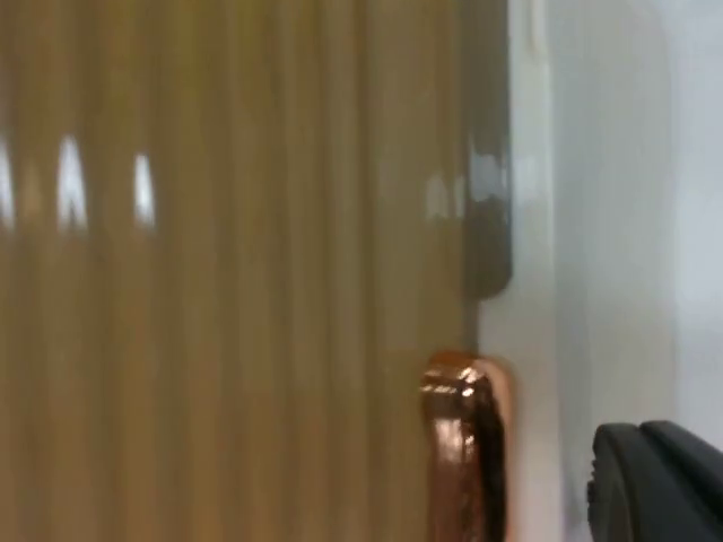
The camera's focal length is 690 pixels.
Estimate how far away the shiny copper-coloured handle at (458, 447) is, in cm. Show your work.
True span ≈ 1.4 cm
Opposite edges: (429, 449), (504, 444)
Span in pixels = √((504 − 429)² + (449 − 444)²) = 75 px
Distance = focal length × true span ÷ span in pixels = 690 × 1.4 ÷ 75 = 12.9 cm
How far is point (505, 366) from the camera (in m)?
0.128
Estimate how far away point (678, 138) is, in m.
0.228
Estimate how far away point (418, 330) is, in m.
0.125
